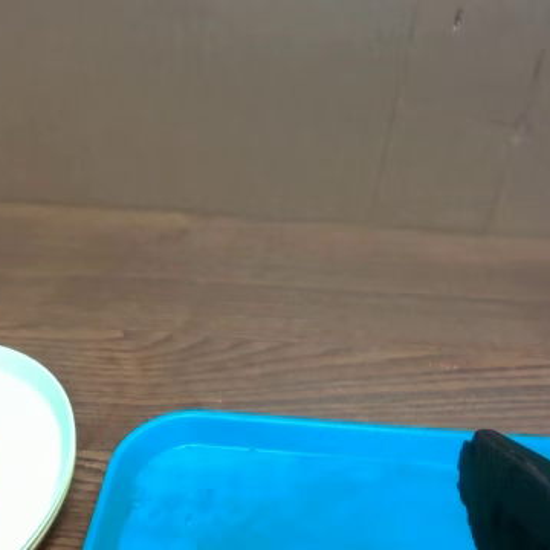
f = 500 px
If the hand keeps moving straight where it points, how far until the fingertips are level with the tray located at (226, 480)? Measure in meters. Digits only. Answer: 0.131
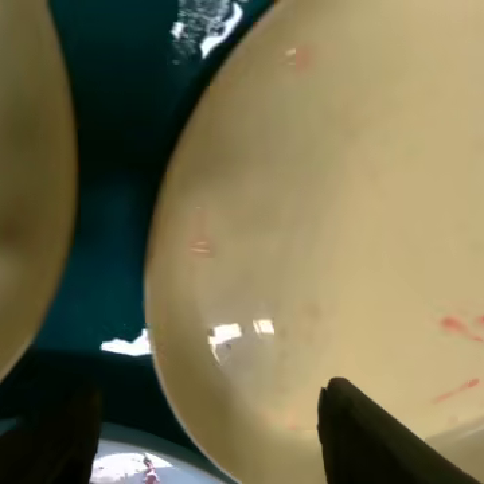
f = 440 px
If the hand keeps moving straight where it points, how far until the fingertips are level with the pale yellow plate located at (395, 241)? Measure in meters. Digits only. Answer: 0.052
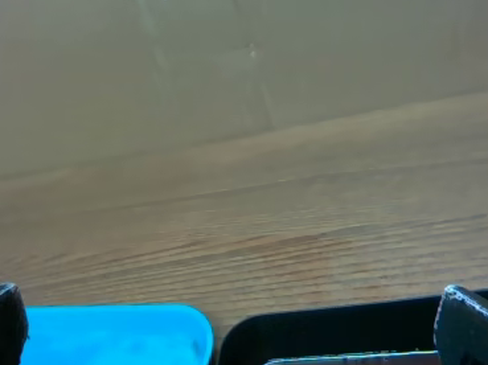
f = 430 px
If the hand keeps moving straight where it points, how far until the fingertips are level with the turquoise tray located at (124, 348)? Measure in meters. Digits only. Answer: 0.178
